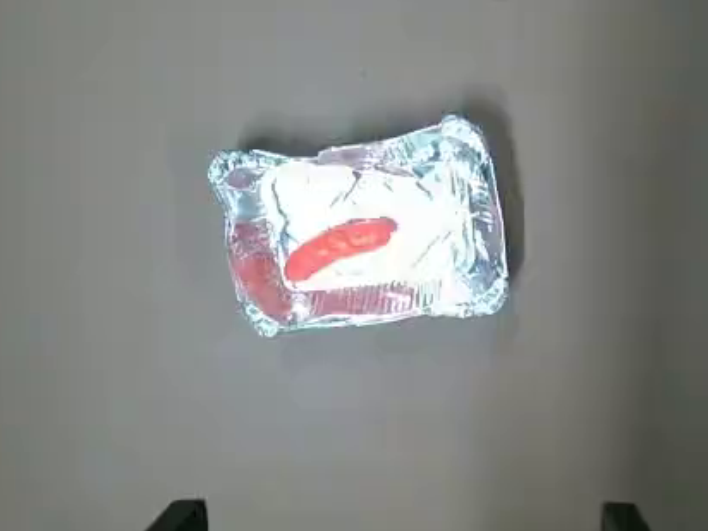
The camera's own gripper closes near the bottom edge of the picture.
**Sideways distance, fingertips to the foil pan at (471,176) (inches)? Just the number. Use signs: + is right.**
0.9

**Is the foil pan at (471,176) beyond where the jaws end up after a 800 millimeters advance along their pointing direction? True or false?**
False.

